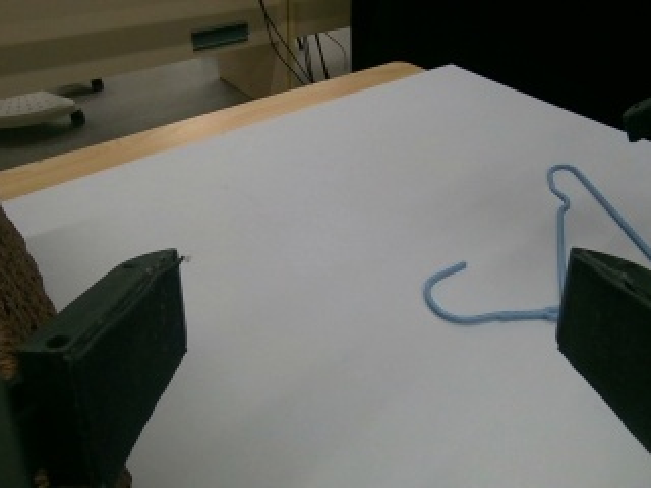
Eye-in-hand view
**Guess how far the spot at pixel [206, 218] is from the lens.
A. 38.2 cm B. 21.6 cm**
A

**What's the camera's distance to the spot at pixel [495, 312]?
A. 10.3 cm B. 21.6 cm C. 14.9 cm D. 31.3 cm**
D

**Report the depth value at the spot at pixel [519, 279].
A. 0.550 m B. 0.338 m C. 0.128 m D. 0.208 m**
B

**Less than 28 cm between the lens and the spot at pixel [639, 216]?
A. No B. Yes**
A

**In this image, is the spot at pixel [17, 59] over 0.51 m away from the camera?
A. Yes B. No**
A

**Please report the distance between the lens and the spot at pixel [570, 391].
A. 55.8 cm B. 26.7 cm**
B

